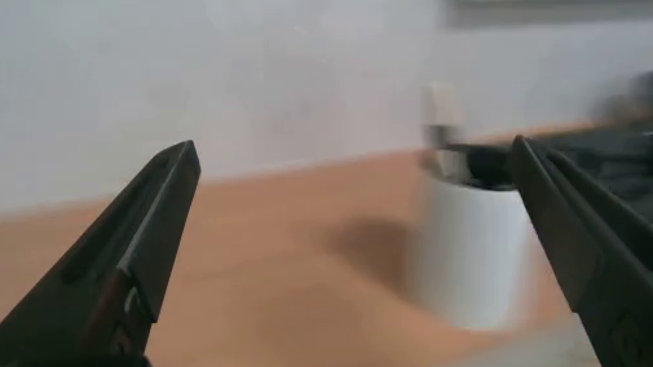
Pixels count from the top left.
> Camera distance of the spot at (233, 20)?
About 81.3 centimeters from the camera.
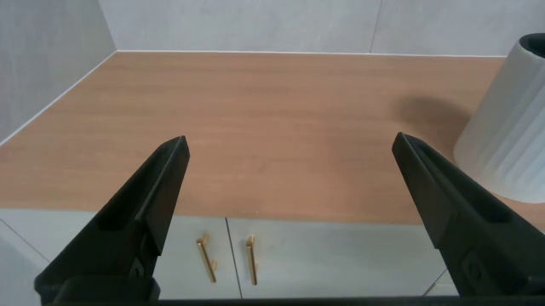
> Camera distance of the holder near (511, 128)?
About 37.8 centimeters from the camera.
